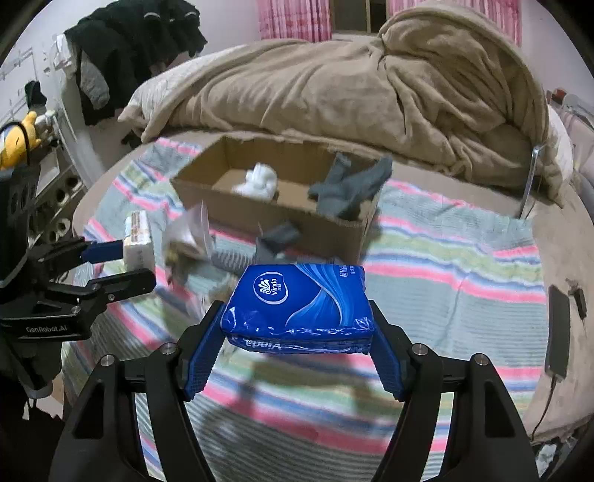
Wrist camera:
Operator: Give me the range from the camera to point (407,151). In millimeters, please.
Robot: 397
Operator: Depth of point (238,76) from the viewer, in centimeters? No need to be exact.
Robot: 49
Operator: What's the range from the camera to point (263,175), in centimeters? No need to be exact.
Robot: 28
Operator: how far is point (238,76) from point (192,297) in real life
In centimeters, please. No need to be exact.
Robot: 57
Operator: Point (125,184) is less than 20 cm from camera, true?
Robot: no
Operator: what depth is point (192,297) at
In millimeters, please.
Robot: 231
